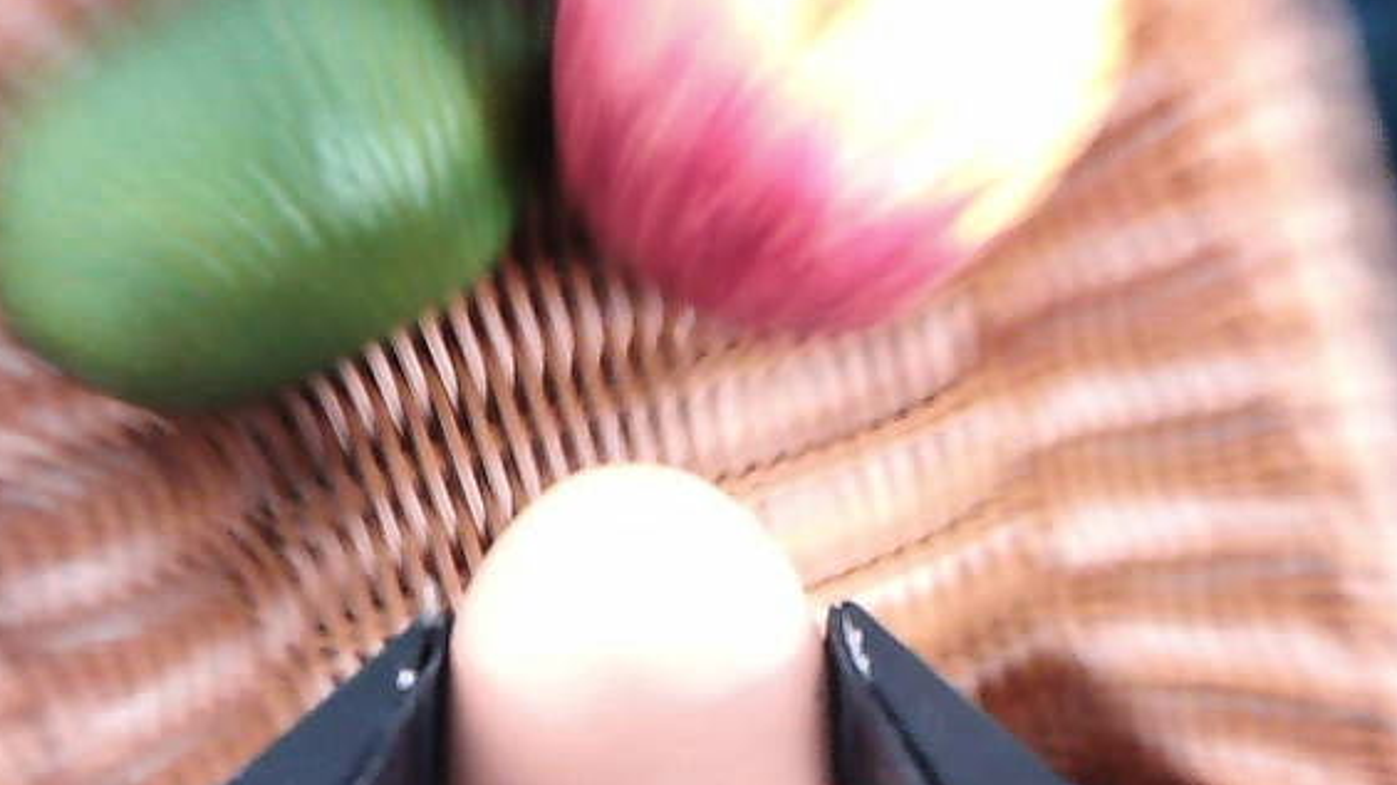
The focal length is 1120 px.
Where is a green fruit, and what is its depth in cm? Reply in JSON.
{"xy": [266, 172], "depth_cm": 14.4}
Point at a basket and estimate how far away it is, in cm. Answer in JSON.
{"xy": [1108, 476], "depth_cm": 18.2}
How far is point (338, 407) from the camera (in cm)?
19.6
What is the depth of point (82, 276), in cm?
14.5
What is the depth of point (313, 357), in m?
0.163
